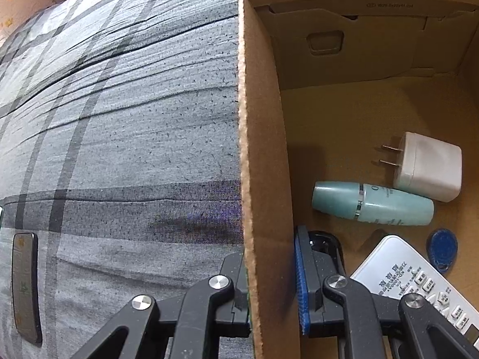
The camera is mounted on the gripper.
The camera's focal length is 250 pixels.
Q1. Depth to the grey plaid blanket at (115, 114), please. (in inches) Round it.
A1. 11

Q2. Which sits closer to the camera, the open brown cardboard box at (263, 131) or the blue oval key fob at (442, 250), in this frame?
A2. open brown cardboard box

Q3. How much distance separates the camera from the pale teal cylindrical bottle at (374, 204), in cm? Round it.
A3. 16

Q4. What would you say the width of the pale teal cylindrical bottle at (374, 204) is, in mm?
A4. 25

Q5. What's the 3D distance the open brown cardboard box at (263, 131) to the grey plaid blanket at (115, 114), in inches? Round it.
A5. 10

